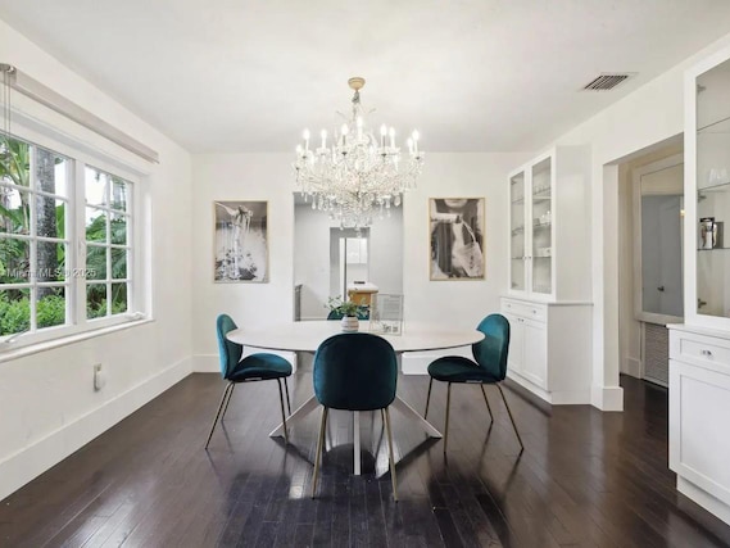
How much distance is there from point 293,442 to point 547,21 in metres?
2.95

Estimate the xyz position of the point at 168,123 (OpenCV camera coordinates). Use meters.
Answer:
(-1.79, -1.37, 3.75)

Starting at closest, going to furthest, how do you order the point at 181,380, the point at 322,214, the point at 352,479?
the point at 352,479 → the point at 181,380 → the point at 322,214

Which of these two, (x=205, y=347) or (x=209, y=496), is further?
(x=205, y=347)

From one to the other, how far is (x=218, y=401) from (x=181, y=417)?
1.54 ft

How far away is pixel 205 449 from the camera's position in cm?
271

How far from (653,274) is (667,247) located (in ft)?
1.02

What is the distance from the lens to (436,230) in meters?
4.91

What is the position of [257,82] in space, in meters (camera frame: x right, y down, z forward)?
(-0.76, -1.35, 2.93)

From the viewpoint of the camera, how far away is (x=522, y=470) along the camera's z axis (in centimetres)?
252

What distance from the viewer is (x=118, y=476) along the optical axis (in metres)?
2.34

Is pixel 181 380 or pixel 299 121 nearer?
pixel 299 121

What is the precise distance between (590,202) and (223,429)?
3.63m

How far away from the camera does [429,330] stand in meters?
3.19

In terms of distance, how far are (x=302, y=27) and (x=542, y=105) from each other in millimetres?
2151

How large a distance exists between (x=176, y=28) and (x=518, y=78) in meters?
2.21

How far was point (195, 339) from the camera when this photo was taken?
4.82 meters

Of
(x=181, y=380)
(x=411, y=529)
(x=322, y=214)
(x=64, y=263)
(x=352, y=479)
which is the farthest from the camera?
(x=322, y=214)

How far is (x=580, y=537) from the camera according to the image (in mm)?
1907

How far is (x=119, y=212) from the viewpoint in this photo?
3.50 metres

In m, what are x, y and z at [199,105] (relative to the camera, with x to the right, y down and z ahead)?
(-1.34, -1.36, 3.34)

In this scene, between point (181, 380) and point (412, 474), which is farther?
point (181, 380)

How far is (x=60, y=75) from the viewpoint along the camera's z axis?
2.61 m
